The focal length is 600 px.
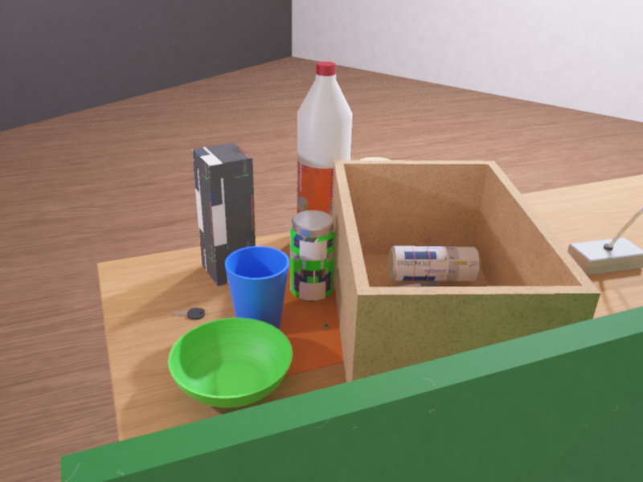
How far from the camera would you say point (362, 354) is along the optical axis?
66.3 centimetres

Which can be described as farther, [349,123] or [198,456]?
[349,123]

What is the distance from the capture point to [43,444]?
1.418 meters

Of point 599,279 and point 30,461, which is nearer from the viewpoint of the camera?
point 599,279

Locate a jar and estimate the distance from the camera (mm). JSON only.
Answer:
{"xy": [312, 255], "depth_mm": 859}

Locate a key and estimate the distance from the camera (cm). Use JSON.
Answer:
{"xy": [191, 313], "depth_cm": 86.6}

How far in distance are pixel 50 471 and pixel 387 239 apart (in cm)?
95.3

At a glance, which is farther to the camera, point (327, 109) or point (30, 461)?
point (30, 461)

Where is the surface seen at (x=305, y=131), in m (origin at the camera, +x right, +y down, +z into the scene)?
(-0.026, -0.173, 0.945)

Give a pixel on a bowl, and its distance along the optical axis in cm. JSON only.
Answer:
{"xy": [230, 361], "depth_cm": 77.4}

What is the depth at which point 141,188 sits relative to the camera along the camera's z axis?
270.3 cm

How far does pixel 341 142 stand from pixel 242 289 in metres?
0.310

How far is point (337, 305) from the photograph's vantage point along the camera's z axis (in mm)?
895

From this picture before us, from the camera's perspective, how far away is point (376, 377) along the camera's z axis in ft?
1.022

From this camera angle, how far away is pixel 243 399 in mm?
667

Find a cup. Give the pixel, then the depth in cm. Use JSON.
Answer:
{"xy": [258, 292], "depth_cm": 77.5}

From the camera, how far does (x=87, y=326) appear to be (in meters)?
1.815

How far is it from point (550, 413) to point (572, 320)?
33.0cm

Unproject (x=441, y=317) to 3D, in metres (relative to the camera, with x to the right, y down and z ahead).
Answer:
(0.129, 0.082, 0.643)

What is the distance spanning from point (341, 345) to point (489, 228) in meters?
0.319

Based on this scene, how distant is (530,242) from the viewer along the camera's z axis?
788 mm
